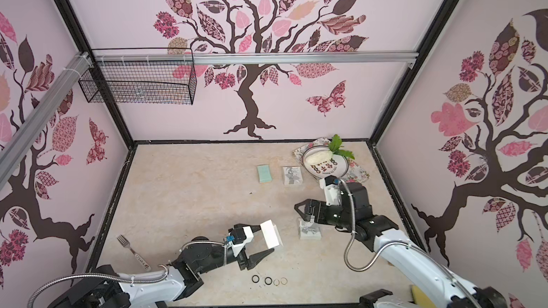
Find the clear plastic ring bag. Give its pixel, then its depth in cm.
(292, 175), 105.6 cm
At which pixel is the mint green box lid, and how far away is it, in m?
(264, 175), 1.074 m
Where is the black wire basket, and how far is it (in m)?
(150, 76), 0.969 m
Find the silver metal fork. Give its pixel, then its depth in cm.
(124, 242), 91.2 cm
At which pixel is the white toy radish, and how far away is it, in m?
(335, 146), 1.161 m
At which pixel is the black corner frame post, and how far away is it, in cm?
(415, 70), 96.4 cm
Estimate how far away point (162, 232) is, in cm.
94.0
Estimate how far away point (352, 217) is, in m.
0.624
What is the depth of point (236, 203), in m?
1.020
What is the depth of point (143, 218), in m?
0.981
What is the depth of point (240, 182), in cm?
108.9
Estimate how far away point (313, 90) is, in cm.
108.4
